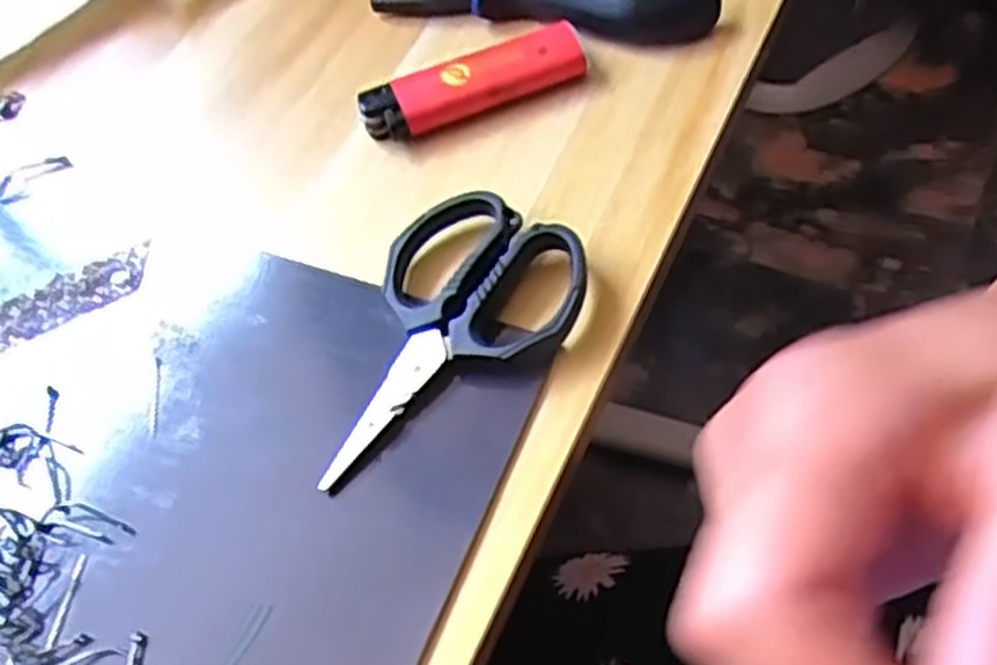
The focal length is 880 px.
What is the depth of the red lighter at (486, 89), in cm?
29.9
